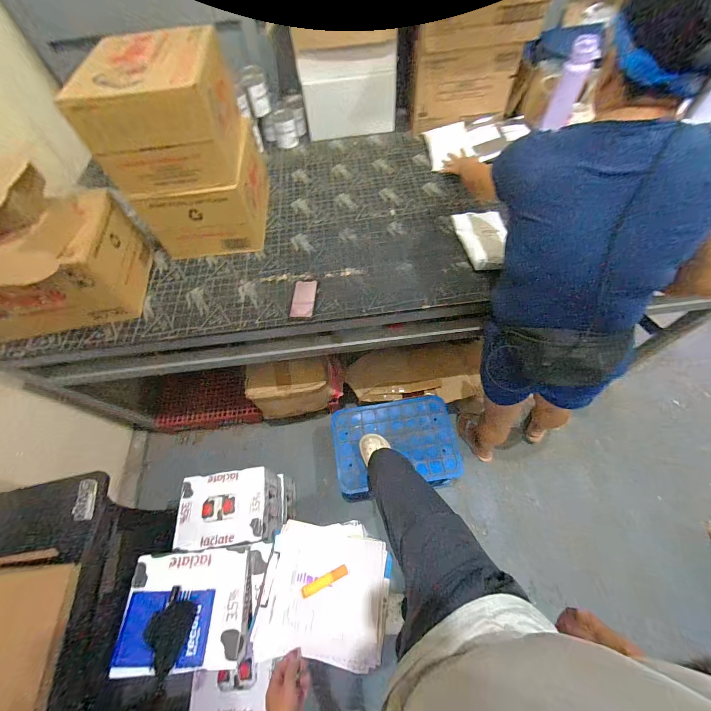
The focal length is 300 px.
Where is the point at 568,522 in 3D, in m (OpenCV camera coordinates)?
(0.902, 0.709, 1.290)

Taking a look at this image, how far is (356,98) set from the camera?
1272mm

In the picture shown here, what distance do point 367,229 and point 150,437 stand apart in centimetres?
145.8

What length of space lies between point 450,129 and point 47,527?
71.99 inches

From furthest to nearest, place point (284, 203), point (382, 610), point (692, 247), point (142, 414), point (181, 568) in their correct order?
1. point (142, 414)
2. point (284, 203)
3. point (181, 568)
4. point (382, 610)
5. point (692, 247)

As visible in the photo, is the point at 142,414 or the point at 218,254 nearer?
the point at 218,254

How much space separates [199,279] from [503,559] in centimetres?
158.9

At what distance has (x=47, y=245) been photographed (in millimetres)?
739

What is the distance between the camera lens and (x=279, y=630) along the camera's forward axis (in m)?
0.698

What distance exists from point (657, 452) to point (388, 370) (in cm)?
136.3

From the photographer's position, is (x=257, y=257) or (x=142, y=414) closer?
(x=257, y=257)

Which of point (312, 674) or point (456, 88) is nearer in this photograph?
point (312, 674)

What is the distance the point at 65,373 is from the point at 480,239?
1.497 meters

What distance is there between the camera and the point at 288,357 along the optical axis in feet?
3.313

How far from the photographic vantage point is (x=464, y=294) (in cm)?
89.2

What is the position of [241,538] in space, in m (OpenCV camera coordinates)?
(-0.370, 0.594, 0.985)

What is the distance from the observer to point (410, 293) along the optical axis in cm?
91.5

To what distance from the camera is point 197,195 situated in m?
0.891

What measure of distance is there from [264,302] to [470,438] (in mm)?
1097

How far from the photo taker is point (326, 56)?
1.157m

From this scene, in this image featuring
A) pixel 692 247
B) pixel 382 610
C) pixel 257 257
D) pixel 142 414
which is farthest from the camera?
pixel 142 414

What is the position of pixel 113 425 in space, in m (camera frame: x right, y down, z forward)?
(-1.126, 0.325, 1.412)

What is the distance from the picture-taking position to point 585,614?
55.1cm
